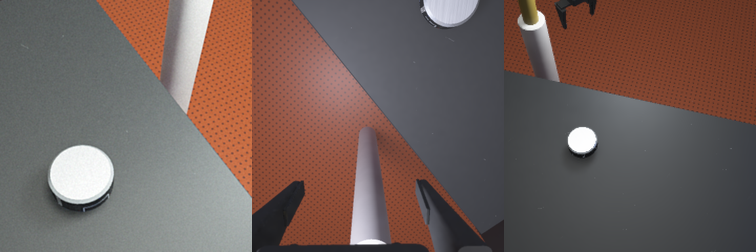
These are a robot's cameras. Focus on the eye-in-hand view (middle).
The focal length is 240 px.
> Please give distance of the point at [258, 195] from the point at [354, 3]. In centimeters, please.
Roughly 130.6 cm
> In this picture, how far from the camera is the point at [258, 195]? In centimeters, please.
Roughly 135.5 cm
> What margin of depth does the point at [390, 197] have over the point at [354, 3]? In centimeters, please.
Roughly 102.1 cm
> At what distance from the camera does the point at [319, 208] appear? In centimeters, please.
Roughly 139.6 cm
